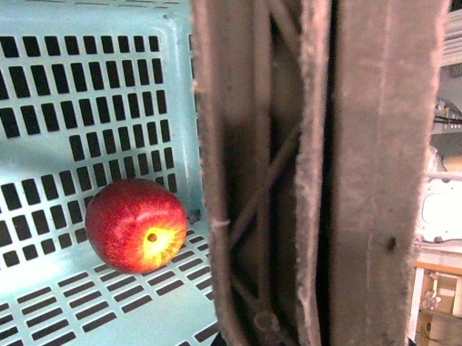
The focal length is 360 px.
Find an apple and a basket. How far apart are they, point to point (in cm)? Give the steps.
Apple: pixel (137, 224), depth ≈ 25.5 cm
Basket: pixel (85, 95), depth ≈ 26.8 cm
Gap in the image plane ≈ 10.5 cm
Depth gap = 26.8 − 25.5 = 1.3 cm
Total distance = √(gap in the image plane² + depth gap²) = √(10.5² + 1.3²) = 10.6 cm
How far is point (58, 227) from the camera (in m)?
0.286
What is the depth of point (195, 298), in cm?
27.8
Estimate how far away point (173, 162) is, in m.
0.335
